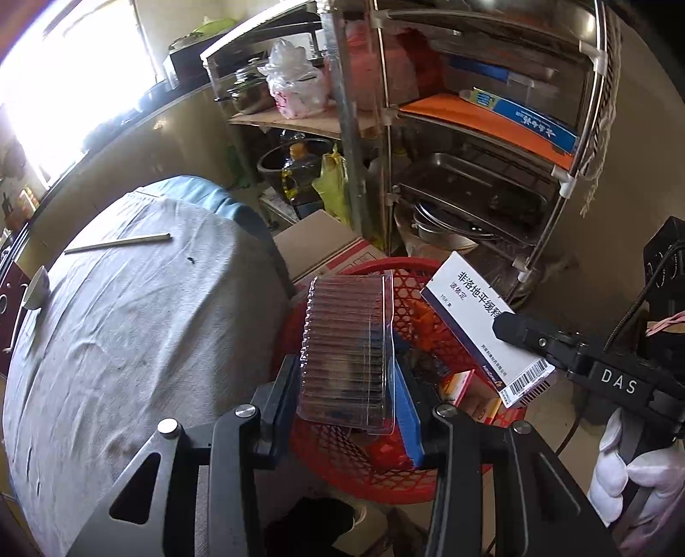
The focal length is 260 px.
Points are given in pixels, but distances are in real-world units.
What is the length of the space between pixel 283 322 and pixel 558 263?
0.803 metres

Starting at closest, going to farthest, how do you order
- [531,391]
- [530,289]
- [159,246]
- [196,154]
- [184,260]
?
[531,391] → [184,260] → [159,246] → [530,289] → [196,154]

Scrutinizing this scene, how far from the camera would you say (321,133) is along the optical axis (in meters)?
0.460

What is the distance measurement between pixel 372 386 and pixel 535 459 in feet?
0.257

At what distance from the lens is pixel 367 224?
59.3cm

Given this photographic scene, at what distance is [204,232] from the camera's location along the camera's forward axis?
0.257 meters

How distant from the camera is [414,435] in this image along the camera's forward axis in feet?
0.239

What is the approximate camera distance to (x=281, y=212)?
96.6 cm

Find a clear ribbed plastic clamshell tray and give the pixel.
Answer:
(349, 347)

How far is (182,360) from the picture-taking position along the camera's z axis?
181 mm

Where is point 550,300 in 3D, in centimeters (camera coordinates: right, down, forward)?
(74.1, 2.4, 71.8)

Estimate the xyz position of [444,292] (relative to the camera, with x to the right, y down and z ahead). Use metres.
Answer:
(0.078, -0.001, 0.190)

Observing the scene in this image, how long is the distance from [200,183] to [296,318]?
31.1cm

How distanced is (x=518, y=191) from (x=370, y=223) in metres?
0.349

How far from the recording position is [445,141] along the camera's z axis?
27.38 inches

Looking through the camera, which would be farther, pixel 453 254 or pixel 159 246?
pixel 159 246

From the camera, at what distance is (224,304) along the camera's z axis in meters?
0.203

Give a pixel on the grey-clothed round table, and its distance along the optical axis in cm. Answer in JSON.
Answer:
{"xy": [120, 343], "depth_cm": 20.7}

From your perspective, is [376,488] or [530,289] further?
[530,289]
